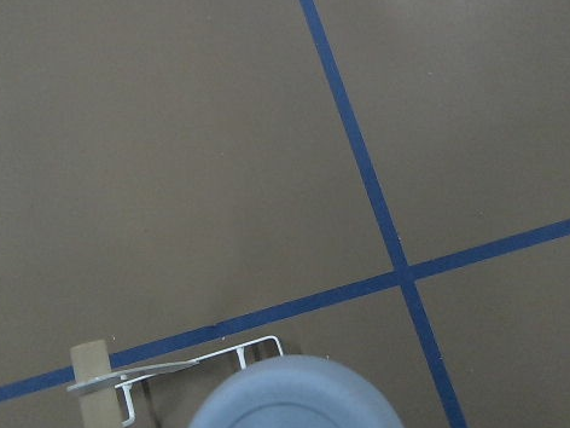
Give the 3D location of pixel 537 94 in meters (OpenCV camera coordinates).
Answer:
(0.179, -0.084, 0.406)

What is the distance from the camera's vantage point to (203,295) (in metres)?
0.387

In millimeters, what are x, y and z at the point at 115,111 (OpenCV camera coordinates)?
(-130, -78, 422)

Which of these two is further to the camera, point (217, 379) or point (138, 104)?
point (138, 104)

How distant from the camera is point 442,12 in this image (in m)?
0.424

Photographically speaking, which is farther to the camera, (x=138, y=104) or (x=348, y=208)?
(x=138, y=104)

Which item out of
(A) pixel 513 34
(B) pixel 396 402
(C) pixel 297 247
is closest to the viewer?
(B) pixel 396 402

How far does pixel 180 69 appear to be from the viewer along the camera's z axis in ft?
1.398

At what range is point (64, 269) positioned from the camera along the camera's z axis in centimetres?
39.7

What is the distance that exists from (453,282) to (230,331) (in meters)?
0.153

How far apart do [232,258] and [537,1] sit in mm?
294

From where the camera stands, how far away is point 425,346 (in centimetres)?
37.2

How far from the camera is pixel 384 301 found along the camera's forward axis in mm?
380

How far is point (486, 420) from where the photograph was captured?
14.20 inches

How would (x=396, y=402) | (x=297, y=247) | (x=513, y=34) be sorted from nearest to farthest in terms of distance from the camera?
(x=396, y=402) < (x=297, y=247) < (x=513, y=34)

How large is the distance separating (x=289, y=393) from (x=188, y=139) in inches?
11.00

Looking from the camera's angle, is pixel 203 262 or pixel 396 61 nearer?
pixel 203 262

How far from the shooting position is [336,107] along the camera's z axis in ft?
1.353

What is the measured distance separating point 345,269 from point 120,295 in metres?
0.159

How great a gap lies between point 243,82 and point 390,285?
0.183 metres

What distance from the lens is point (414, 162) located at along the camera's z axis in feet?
1.312

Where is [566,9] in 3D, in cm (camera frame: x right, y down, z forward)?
(20.6, -15.0, 41.9)

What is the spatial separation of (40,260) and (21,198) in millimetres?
51
